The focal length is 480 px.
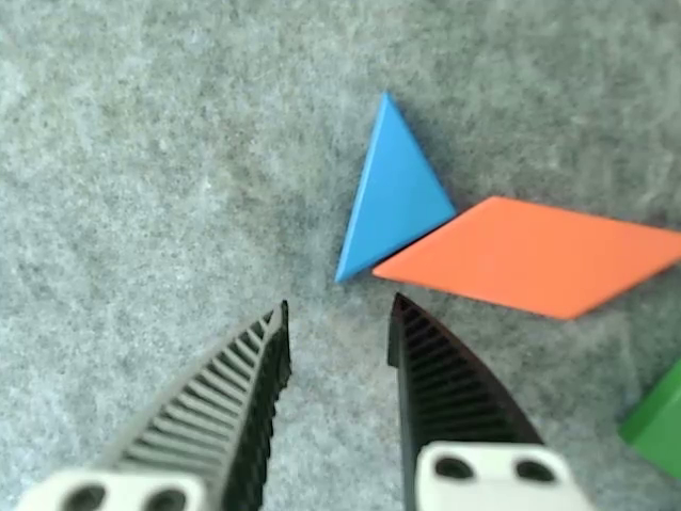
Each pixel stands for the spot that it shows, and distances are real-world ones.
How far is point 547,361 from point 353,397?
0.170 ft

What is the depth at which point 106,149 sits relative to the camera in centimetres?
12.3

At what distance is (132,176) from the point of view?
0.125 meters

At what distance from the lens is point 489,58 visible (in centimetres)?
11.4

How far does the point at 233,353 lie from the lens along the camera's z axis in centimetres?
10.2

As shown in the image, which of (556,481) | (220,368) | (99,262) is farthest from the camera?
(99,262)

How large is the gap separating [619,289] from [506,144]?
1.67 inches

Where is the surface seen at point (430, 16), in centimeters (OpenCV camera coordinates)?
(2.1, -5.6, 11.4)

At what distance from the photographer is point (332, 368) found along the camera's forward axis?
0.436 ft

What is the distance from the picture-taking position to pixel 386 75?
0.382ft

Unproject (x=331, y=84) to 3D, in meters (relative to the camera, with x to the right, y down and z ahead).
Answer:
(-0.002, -0.041, 0.118)

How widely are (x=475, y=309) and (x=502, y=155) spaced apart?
0.039 meters

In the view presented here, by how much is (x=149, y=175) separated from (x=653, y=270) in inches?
4.85

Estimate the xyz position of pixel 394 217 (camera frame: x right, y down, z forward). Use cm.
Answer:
(1.3, -0.9, 11.5)

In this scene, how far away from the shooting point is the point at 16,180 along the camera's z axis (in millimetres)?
126

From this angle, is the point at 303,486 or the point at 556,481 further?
the point at 303,486

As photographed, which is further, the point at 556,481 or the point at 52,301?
the point at 52,301

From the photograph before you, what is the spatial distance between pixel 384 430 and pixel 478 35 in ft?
0.342

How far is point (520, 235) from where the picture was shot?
0.113 meters

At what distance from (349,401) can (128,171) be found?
0.280 ft

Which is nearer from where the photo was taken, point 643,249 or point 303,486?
point 643,249

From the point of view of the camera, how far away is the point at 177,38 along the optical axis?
4.59 inches

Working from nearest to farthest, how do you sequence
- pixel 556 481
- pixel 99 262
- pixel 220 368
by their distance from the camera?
1. pixel 556 481
2. pixel 220 368
3. pixel 99 262
